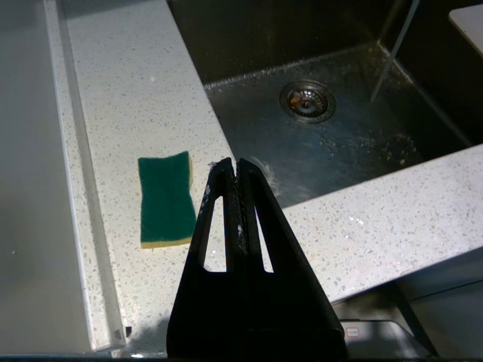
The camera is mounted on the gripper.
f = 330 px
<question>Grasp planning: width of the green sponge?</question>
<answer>5.2 centimetres</answer>
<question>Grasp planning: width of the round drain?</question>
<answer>12.0 centimetres</answer>
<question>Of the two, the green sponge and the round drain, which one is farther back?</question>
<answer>the round drain</answer>
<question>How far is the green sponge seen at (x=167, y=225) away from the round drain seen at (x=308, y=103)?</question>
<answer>50.5 centimetres</answer>
